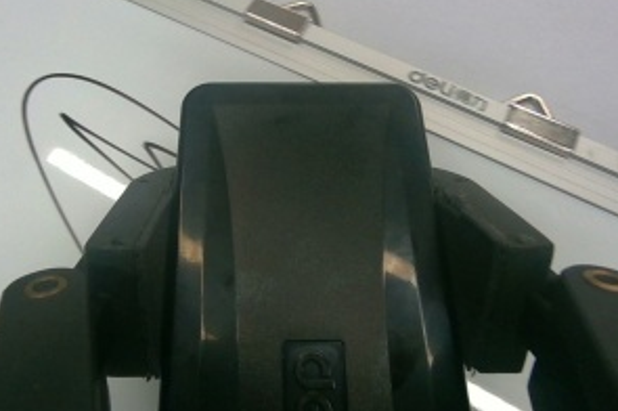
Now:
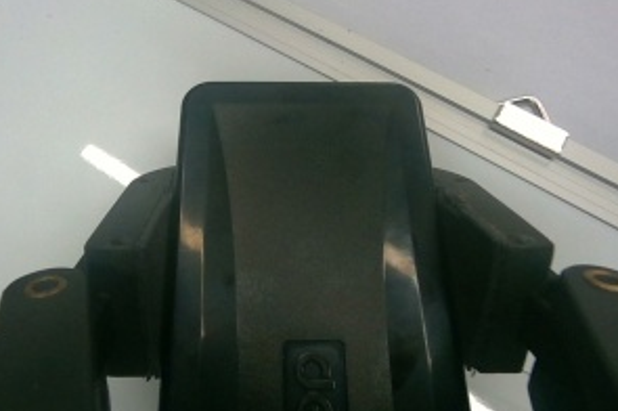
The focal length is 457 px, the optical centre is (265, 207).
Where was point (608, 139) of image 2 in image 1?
[376, 34]
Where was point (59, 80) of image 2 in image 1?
out of view
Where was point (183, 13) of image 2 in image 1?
out of view
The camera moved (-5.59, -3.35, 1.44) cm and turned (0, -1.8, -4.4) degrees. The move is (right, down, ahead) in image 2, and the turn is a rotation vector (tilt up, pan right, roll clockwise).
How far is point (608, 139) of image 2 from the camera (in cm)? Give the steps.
Same point in image 1: (376, 34)
Lens distortion: small
Without the rotation = (376, 34) rotated by (0, 1.8, 4.4) degrees = (404, 42)
Parallax in x = 404 - 608 = -204 px
Pixels from centre = 404 - 265 = 139 px
Depth = (focal length * move right - pixels from centre * move ahead) / parallax = (457 * (-5.59) - 139 * 1.44) / (-204) = (-2554.63 - 200.16) / (-204) = -2754.79 / (-204) = 13.5 cm
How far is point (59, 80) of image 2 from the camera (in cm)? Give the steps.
Same point in image 1: out of view, so can't triangulate
Estimated depth ≈ 12.6 cm
